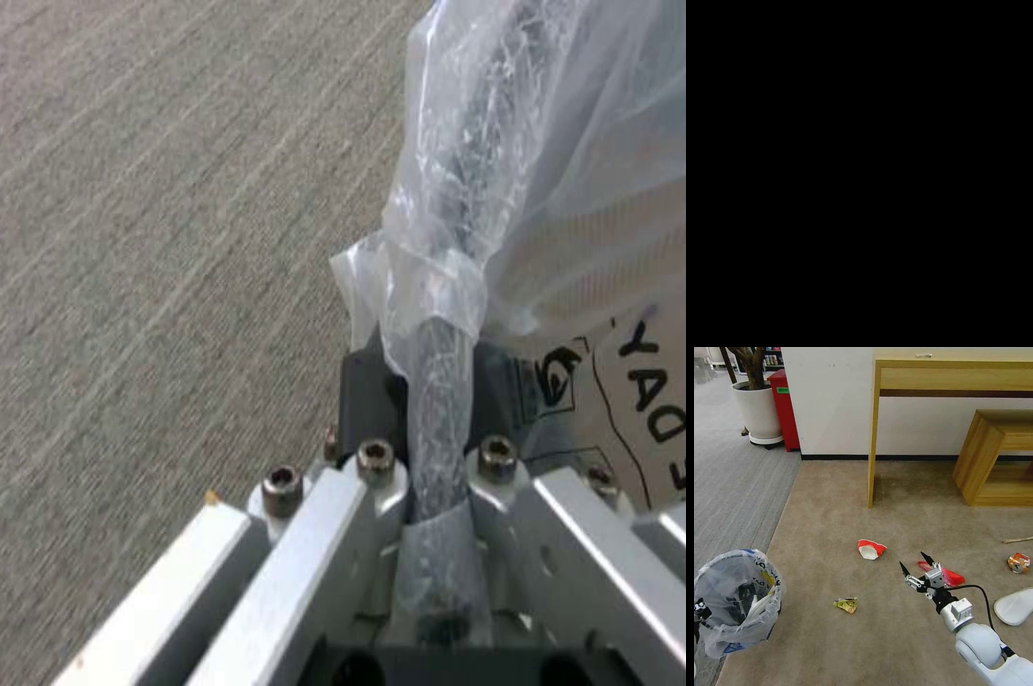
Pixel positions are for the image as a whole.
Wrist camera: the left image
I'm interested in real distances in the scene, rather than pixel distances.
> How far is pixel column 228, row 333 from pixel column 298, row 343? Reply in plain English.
The direct distance between pixel column 228, row 333 and pixel column 298, row 343 works out to 7.2 cm.
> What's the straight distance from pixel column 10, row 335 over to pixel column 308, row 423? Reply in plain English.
The 3D distance between pixel column 10, row 335 and pixel column 308, row 423 comes to 30.4 cm.
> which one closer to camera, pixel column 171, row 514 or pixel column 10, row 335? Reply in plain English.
Comparing pixel column 171, row 514 and pixel column 10, row 335, the smaller distance from the camera belongs to pixel column 171, row 514.
